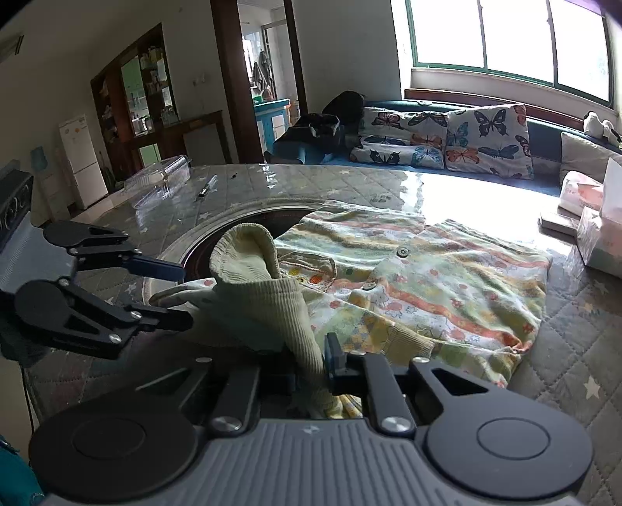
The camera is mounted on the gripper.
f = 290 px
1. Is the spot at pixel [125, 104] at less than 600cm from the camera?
yep
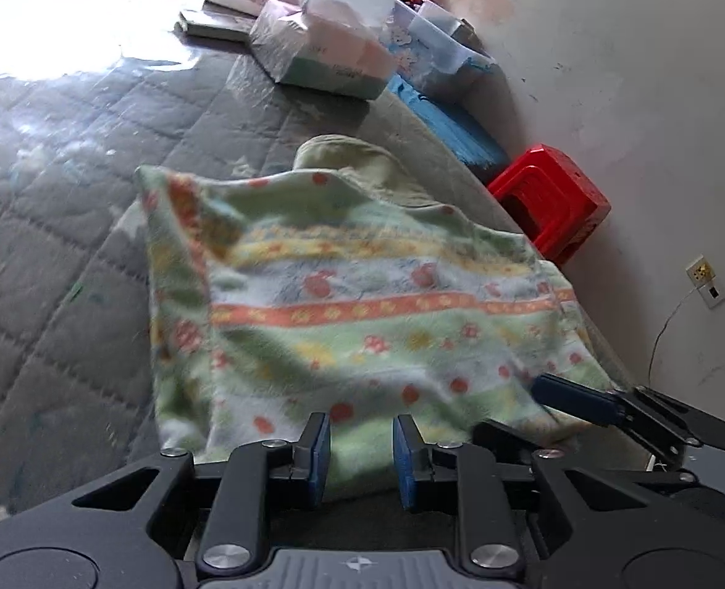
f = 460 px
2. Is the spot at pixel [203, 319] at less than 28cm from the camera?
yep
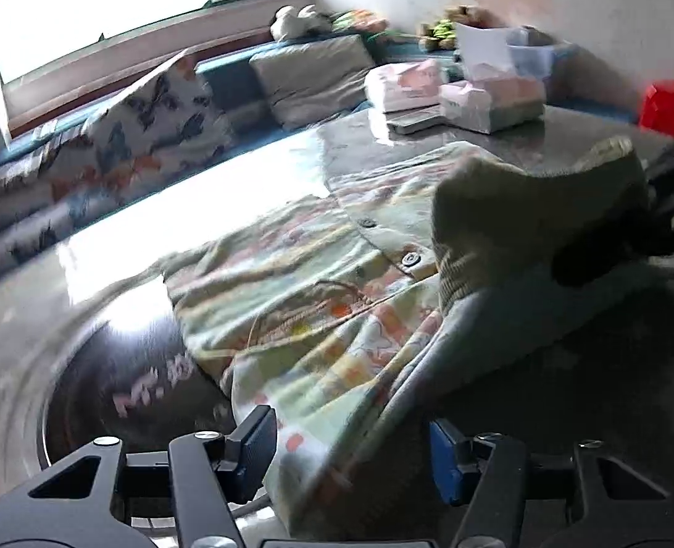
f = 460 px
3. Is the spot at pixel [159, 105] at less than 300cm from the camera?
yep
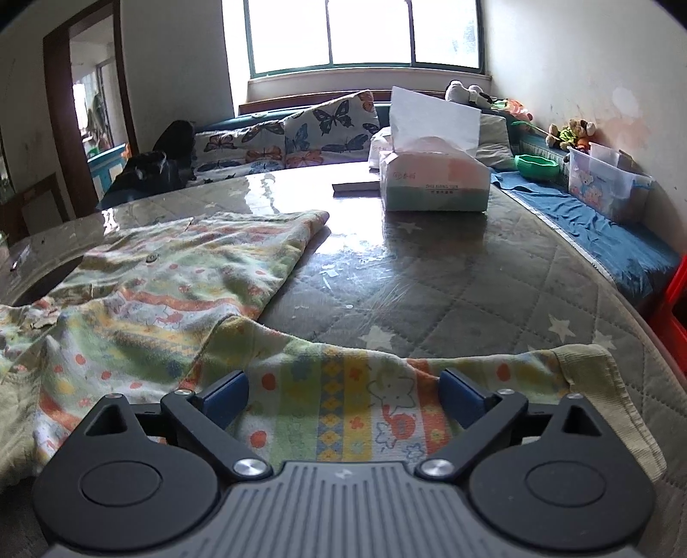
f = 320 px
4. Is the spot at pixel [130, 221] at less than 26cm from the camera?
nope
